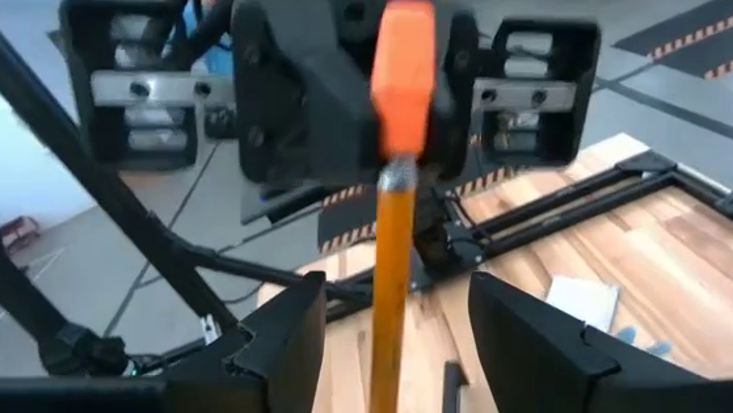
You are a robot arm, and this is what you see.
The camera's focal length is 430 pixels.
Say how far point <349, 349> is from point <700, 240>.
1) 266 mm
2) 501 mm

2

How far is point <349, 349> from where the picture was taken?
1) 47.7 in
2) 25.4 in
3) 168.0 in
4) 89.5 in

2

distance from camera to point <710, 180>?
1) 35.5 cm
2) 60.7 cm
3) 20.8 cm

2

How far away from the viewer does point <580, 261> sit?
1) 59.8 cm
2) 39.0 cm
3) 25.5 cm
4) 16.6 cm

1

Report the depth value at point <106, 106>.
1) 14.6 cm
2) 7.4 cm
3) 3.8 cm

1

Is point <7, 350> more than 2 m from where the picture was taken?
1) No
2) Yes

2

